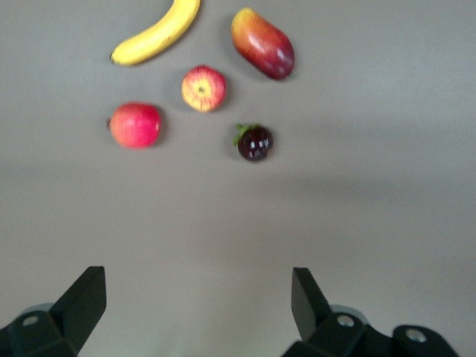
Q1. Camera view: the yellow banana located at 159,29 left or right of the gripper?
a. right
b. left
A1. b. left

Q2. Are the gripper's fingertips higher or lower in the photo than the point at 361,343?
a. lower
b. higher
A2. b. higher

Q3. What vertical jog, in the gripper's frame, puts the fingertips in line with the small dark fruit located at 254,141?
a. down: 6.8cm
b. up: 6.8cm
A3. b. up: 6.8cm

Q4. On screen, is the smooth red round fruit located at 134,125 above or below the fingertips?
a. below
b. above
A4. b. above

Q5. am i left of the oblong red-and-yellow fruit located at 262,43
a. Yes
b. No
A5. a. Yes

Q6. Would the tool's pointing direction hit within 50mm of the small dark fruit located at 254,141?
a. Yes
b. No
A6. b. No

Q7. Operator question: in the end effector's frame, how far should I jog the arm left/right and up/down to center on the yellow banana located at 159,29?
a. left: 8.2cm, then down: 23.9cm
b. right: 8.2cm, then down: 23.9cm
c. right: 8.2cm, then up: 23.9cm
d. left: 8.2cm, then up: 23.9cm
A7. d. left: 8.2cm, then up: 23.9cm

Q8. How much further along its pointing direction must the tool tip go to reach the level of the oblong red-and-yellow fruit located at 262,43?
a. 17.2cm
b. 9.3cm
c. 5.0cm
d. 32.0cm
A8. d. 32.0cm

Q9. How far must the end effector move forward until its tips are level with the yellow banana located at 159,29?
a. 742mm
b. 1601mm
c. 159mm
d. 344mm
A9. d. 344mm

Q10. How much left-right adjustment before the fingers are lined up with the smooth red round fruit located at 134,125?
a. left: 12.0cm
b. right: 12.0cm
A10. a. left: 12.0cm

